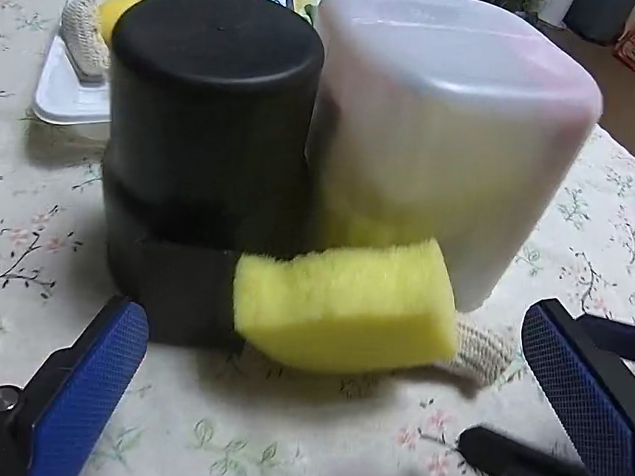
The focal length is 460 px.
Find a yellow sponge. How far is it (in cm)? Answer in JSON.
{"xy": [344, 302], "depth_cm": 12.8}
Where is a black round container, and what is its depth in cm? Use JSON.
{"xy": [211, 114], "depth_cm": 12.0}
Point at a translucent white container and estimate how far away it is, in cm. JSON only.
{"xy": [447, 136], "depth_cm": 13.6}
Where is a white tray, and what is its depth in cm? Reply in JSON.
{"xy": [71, 85], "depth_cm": 25.1}
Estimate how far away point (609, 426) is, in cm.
6.4
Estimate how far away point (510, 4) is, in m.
2.204
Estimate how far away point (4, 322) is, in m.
0.147
